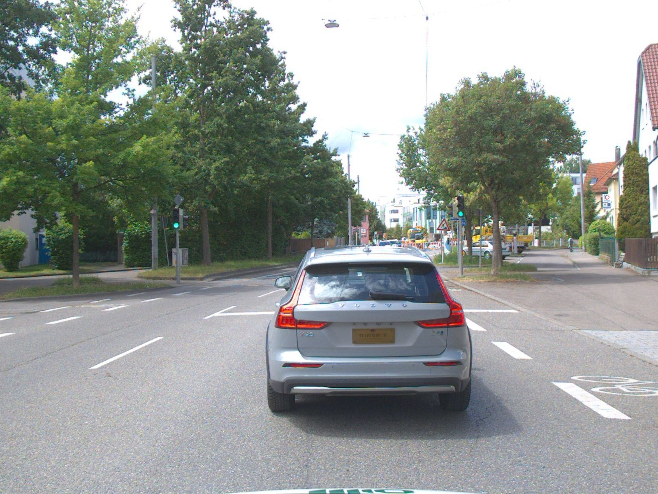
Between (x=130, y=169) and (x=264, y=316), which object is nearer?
(x=264, y=316)

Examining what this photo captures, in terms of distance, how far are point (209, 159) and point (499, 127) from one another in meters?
17.5

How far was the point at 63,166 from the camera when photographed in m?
27.7

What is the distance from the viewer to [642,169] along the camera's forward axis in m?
39.7

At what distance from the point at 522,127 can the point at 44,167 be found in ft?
58.2

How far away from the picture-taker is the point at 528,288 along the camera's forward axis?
68.4 feet

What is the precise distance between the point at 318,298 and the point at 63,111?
785 inches

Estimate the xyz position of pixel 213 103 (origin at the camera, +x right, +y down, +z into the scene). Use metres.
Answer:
(-6.37, -7.54, 36.66)

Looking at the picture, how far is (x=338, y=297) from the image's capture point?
19.3 ft

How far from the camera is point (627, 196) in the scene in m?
40.0

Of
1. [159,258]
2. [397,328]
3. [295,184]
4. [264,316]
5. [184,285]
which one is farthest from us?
[295,184]

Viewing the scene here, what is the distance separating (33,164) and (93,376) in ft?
57.5

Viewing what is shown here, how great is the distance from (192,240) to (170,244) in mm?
1740

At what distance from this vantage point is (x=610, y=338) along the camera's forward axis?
35.1ft

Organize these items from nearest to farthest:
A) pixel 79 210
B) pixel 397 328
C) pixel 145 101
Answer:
pixel 397 328
pixel 79 210
pixel 145 101

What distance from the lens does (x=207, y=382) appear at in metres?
7.72

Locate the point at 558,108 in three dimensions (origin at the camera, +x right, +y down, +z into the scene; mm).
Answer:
(8030, -4629, 23225)

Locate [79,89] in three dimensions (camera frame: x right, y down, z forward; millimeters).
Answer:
(-9279, -5553, 24621)

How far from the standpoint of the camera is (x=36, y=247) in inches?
1738

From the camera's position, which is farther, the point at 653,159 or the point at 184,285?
the point at 653,159

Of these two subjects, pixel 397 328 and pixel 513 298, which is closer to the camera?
pixel 397 328

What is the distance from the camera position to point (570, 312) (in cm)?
1427

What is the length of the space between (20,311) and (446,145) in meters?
14.6
